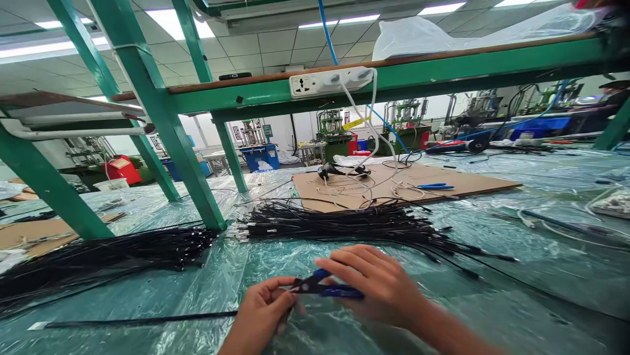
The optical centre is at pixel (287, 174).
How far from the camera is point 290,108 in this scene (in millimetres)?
602

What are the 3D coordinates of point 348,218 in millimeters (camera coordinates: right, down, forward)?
(183, 175, 464)

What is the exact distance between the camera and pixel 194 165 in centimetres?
40.9

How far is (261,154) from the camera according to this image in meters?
3.80

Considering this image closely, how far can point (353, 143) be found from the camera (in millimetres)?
3680

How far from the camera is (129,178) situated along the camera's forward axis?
5384mm

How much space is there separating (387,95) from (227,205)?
0.80m

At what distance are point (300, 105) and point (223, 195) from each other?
69.2 centimetres

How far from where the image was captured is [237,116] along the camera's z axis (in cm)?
62.9

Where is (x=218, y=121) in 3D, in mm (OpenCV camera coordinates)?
(-292, -299, 648)

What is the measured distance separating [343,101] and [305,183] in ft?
1.71

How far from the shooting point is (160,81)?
0.33 metres

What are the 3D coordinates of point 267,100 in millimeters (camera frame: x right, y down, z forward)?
(-50, -238, 373)

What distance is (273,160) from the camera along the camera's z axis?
369.3 cm

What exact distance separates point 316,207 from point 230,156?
0.49 meters

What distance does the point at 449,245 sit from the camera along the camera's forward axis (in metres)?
0.34
